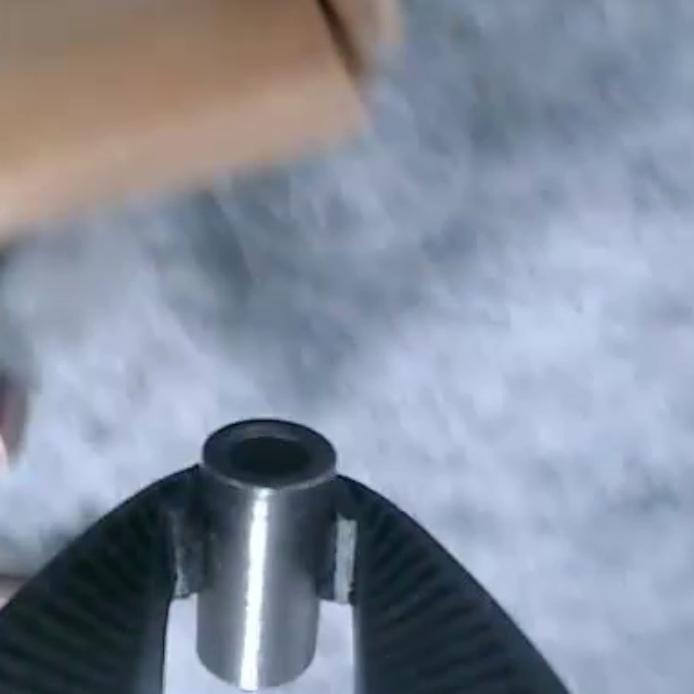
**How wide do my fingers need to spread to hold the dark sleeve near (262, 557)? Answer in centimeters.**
Roughly 2.5 centimeters.

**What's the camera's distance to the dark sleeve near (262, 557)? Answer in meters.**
About 0.110 meters.

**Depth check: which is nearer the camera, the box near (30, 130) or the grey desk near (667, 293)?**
That's the box.

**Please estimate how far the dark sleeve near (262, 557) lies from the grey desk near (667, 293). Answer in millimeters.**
I get 78 millimeters.

